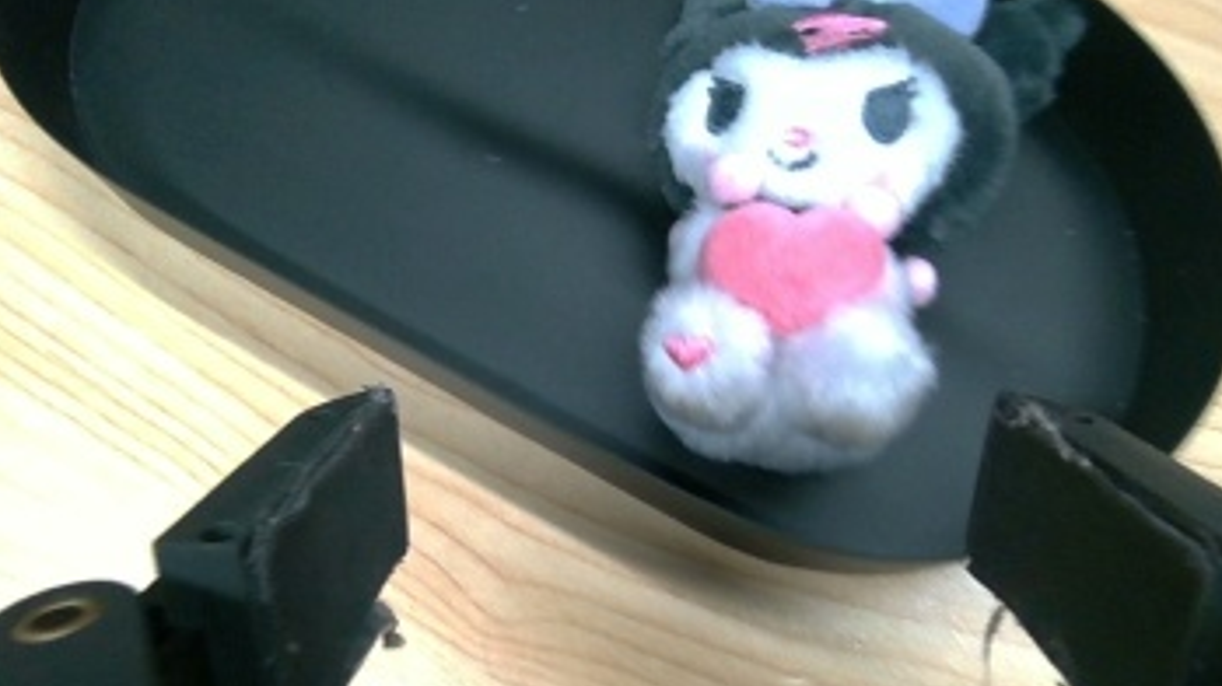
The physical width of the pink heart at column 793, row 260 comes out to 0.030 m.
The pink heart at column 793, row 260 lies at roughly 0.129 m from the camera.
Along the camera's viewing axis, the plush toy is 0.142 m out.
